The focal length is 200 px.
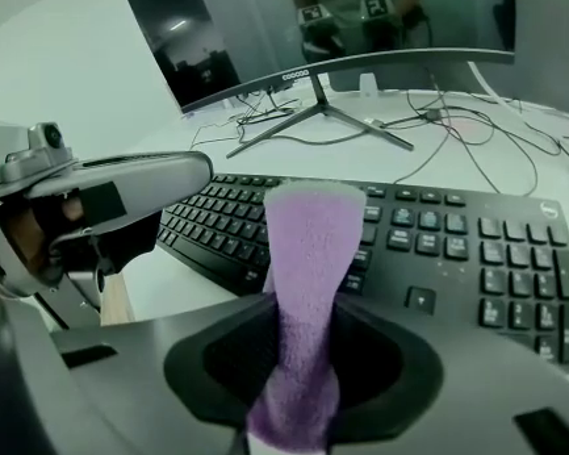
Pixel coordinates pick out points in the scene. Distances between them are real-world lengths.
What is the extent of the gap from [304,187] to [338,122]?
29.0cm

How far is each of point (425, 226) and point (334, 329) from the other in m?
0.090

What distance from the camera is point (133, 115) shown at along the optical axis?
126.2 centimetres

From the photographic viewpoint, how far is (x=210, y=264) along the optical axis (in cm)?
17.9

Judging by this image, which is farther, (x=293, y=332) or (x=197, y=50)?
(x=197, y=50)

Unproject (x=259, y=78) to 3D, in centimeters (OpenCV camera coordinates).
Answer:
(-4.8, -24.6, 27.5)

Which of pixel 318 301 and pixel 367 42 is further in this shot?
pixel 367 42

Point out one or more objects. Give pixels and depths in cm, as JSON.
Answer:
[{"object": "cloth", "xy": [308, 255], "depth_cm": 9.8}, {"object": "keyboard", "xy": [471, 249], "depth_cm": 9.6}]

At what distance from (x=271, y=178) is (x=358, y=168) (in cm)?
10.7

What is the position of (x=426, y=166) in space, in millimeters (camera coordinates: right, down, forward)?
(161, -66, 185)

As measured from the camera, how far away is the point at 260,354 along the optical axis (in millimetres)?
83

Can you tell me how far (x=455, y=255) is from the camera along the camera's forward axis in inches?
3.84

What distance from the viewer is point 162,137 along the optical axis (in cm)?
90.2

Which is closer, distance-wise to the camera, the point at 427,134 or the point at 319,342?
the point at 319,342

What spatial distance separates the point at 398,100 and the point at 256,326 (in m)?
0.448

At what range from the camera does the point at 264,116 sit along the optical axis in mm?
511

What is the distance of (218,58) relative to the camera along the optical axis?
0.266 m

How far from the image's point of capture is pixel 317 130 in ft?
1.073
